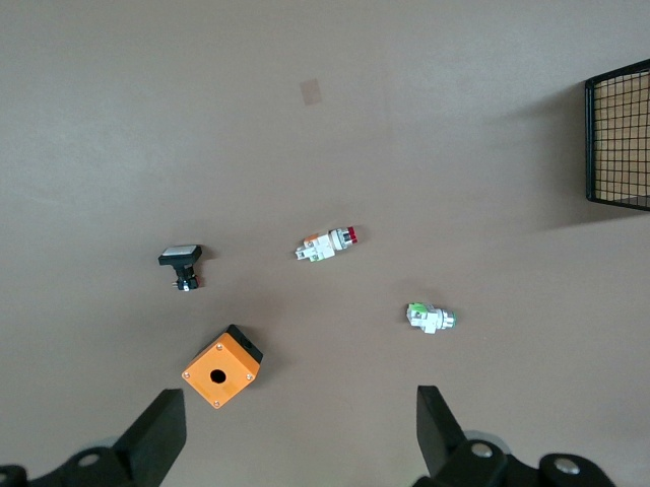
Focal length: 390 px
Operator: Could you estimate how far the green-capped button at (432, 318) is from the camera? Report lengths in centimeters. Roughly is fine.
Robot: 54cm
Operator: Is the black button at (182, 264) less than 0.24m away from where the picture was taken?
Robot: no
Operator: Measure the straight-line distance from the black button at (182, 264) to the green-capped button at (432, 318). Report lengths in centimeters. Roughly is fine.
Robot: 35cm
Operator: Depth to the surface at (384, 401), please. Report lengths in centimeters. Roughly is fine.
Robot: 61cm
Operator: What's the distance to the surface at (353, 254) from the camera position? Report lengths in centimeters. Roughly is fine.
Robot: 56cm
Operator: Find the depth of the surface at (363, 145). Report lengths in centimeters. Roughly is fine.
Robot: 52cm
